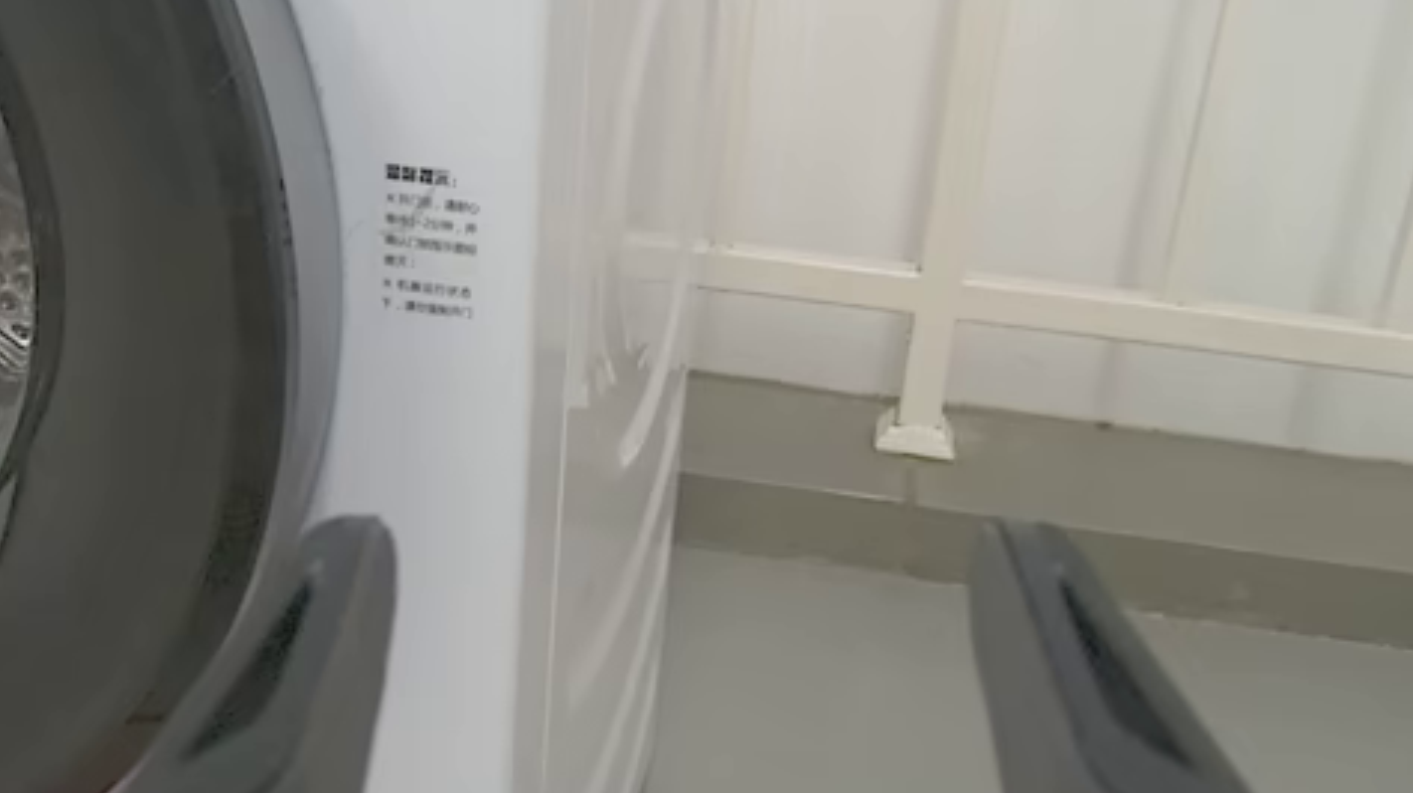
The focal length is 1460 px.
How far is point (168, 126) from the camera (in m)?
0.39
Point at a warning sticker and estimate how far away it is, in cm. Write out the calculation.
Position in the image: (433, 216)
Edges: (426, 314), (433, 165)
Size in the image = sqrt((433 - 426)**2 + (314 - 165)**2) = 149 px
Real size ~ 4.6 cm
Distance = focal length * real size / size in the image = 1460 * 4.6 / 149 = 45.1 cm
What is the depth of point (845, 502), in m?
1.23
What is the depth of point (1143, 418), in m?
1.42
